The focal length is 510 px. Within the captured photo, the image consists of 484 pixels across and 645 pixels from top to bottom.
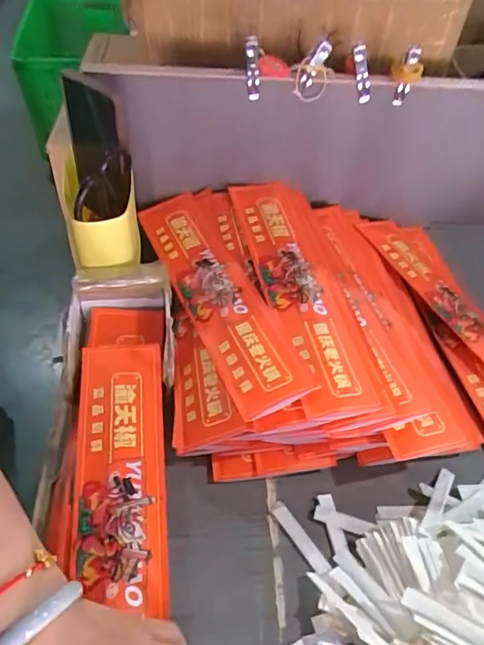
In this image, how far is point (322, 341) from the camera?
48.0 cm

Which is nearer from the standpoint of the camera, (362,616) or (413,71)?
(362,616)

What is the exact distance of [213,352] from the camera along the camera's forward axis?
49.6cm

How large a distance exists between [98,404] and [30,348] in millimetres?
972

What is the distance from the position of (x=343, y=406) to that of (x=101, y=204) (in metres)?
0.370

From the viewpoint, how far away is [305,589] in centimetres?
41.2

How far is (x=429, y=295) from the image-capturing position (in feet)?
2.010

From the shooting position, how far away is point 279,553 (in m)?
0.433

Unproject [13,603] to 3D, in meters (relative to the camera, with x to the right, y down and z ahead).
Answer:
(-0.135, 0.167, 0.303)

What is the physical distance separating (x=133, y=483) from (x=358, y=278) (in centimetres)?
32.3

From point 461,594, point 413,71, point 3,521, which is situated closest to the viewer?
point 3,521

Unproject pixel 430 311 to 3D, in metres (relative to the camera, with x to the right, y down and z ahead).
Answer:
(0.224, -0.013, 0.608)

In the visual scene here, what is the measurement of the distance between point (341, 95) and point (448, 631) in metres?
0.519

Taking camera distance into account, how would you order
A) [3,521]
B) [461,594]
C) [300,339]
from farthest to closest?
[300,339], [461,594], [3,521]

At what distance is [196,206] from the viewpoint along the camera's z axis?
0.635m

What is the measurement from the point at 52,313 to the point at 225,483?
44.75 inches

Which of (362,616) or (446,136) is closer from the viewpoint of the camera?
(362,616)

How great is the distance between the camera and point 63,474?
45.1 centimetres

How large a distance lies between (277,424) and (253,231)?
0.250 meters

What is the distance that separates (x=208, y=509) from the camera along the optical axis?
17.99 inches

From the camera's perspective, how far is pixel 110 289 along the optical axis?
539 mm

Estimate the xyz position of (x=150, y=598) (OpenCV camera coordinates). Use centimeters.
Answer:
(-6.8, 20.6, 38.3)

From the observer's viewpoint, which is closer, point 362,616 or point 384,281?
point 362,616
